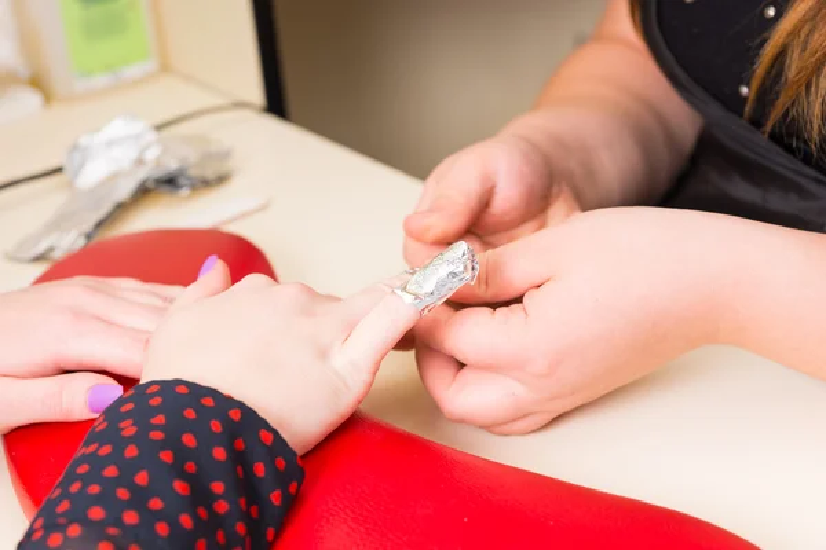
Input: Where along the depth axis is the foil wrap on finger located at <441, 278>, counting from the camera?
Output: It's 0.437 meters away.
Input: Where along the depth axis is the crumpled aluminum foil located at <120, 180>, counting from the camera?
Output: It's 0.636 meters away.
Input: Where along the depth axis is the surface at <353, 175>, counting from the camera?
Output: It's 0.666 meters away.
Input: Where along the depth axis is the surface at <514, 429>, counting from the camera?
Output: It's 0.456 meters away.
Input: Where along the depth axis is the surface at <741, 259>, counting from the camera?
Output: It's 0.442 meters away.
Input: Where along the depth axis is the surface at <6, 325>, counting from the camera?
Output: It's 0.478 meters away.
